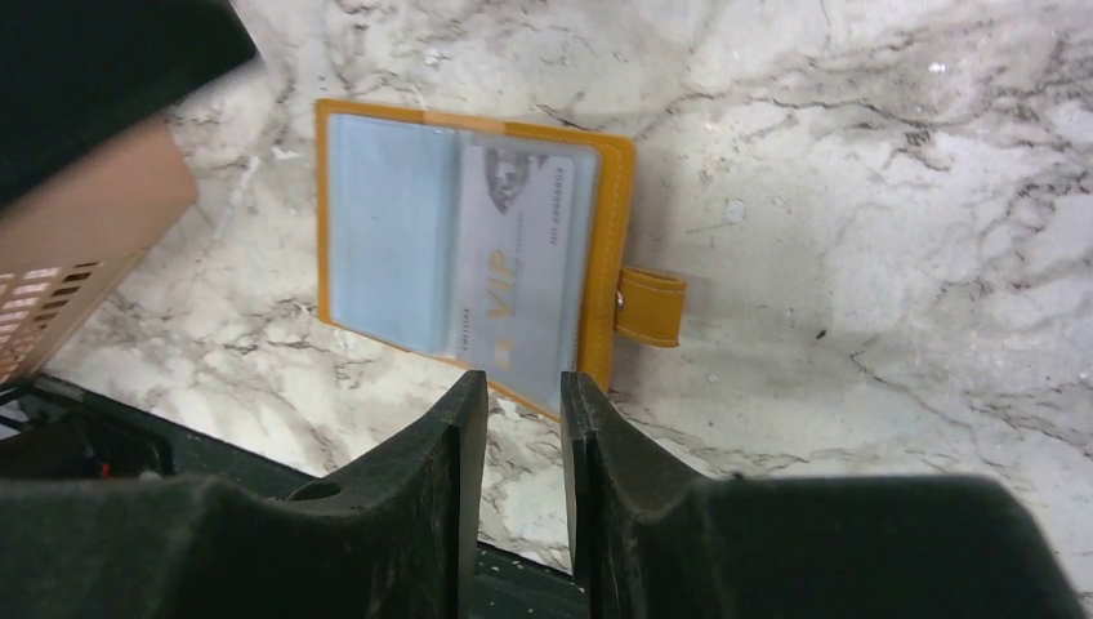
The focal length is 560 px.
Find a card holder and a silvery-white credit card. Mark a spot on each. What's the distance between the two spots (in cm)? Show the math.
Card holder: at (476, 205), depth ~ 20.7 cm
Silvery-white credit card: at (517, 181), depth ~ 19.1 cm
Offset in the image plane ~ 1.7 cm
Depth offset = 20.7 - 19.1 = 1.6 cm
Distance = sqrt(offset in the image plane**2 + depth offset**2) = sqrt(1.7**2 + 1.6**2) = 2.3 cm
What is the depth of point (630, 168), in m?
0.173
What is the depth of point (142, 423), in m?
0.389
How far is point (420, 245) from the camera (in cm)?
22.7
